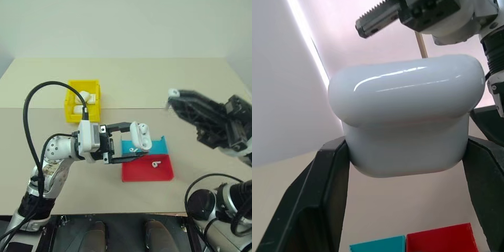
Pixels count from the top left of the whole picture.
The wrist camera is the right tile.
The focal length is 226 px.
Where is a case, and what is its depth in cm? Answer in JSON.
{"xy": [404, 108], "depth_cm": 7.1}
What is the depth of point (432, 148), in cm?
8.7
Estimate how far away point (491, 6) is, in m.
0.209
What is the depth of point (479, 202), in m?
0.079
